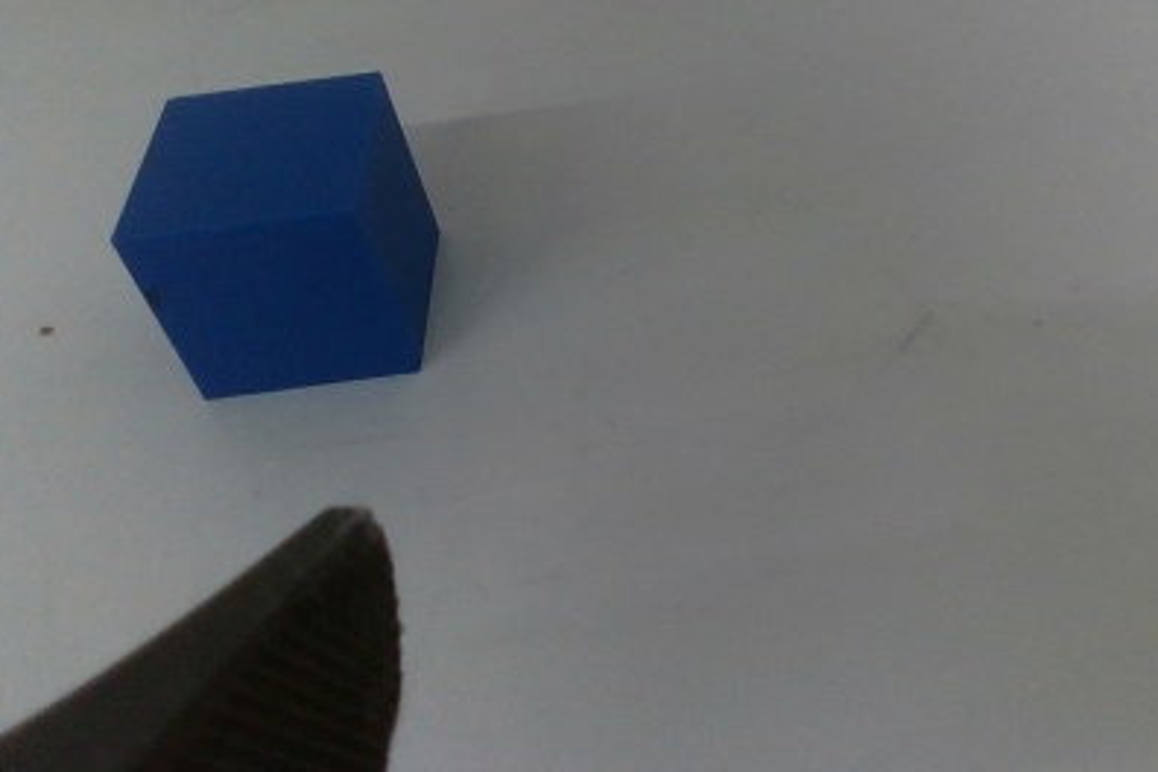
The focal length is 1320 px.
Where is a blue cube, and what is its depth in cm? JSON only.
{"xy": [282, 238], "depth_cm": 27.7}
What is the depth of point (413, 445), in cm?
29.3
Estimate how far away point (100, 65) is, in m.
0.421
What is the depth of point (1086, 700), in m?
0.235
